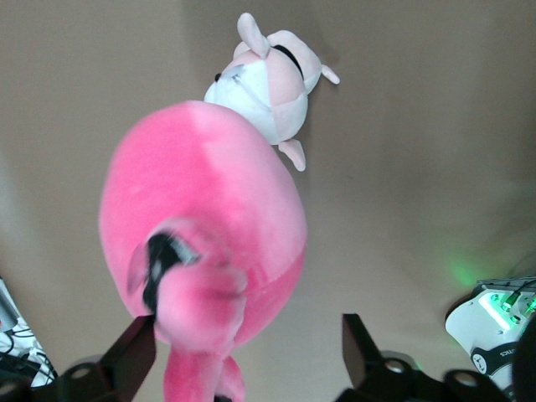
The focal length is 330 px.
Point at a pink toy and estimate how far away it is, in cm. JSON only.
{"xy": [203, 230], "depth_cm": 17.0}
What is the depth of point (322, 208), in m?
0.585
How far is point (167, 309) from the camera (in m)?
0.141
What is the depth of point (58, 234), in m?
0.581
